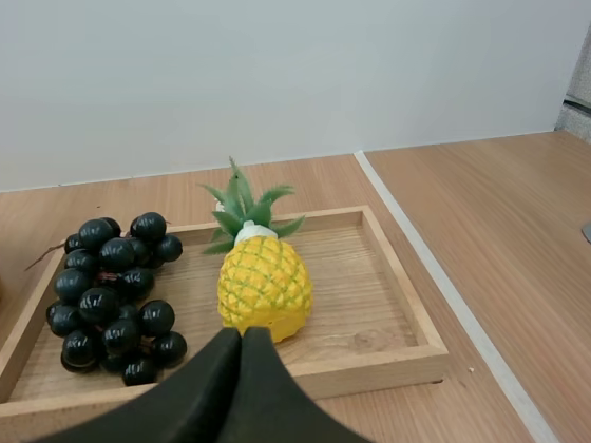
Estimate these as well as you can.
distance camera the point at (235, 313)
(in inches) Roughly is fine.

About 9 in

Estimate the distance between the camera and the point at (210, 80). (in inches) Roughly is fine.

About 17 in

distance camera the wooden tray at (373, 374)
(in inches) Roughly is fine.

About 9 in

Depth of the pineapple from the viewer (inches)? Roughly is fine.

About 9 in

